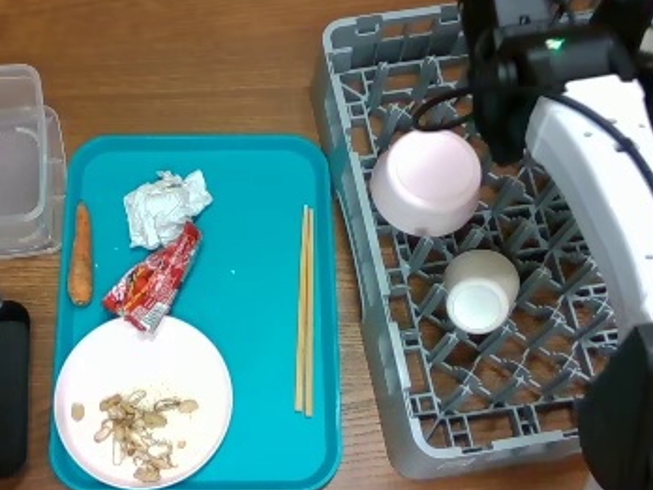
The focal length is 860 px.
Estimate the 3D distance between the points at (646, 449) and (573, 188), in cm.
16.9
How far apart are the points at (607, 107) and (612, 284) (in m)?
0.11
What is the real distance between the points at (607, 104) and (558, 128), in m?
0.03
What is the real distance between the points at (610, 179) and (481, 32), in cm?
19.5
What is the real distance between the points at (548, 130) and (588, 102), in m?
0.03
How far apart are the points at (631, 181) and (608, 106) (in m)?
0.06
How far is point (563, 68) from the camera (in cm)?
55.9
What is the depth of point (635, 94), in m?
0.55
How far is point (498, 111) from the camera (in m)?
0.61
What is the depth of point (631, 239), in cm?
49.2
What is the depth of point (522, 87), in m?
0.57
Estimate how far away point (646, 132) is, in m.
0.53
